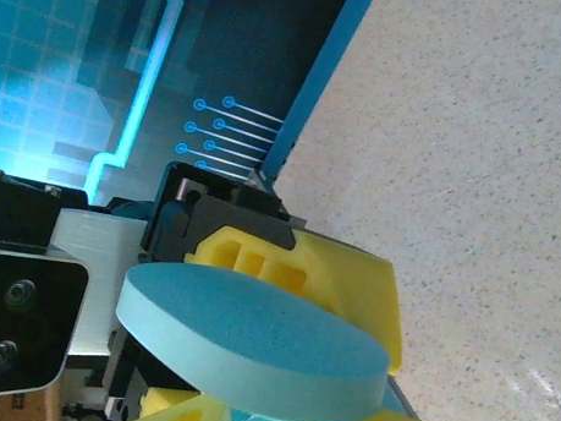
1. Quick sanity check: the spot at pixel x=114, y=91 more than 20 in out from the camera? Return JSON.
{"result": true}
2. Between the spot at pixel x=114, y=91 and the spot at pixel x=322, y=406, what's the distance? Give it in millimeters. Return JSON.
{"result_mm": 655}
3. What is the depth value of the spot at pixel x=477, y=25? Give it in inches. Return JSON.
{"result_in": 18.5}
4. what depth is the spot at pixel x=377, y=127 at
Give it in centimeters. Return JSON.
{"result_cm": 55.9}
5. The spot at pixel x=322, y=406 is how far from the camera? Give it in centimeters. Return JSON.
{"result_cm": 7.1}
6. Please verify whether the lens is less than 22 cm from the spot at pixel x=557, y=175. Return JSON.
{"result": false}
